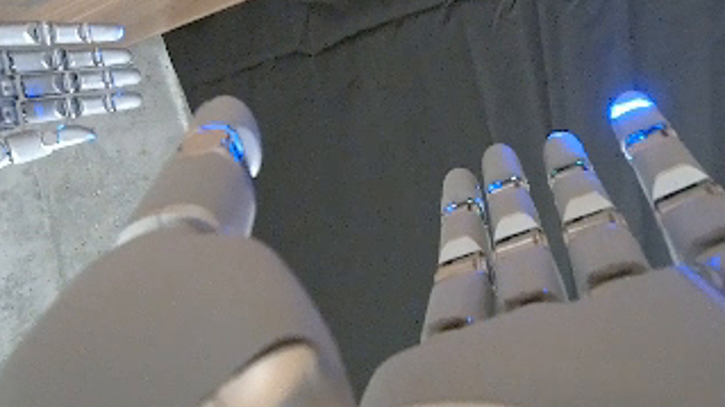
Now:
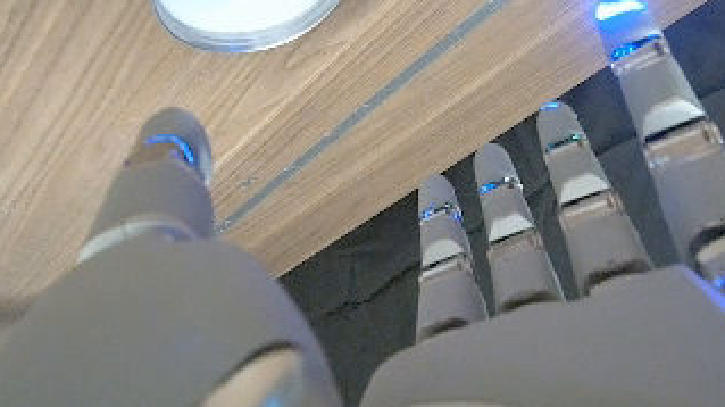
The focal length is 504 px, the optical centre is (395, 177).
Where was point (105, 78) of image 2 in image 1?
out of view
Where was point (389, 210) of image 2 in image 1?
out of view
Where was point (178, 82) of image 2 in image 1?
out of view
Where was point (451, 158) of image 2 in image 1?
out of view
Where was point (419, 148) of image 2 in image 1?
out of view
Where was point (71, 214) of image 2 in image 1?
out of view
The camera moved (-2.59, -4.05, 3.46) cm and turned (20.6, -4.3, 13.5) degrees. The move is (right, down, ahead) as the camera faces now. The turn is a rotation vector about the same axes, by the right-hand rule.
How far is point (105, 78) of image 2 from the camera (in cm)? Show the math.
In image 1: out of view, so can't triangulate
Estimated depth ≈ 23.8 cm
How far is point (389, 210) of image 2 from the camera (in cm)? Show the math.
In image 1: out of view, so can't triangulate
Estimated depth ≈ 78.9 cm
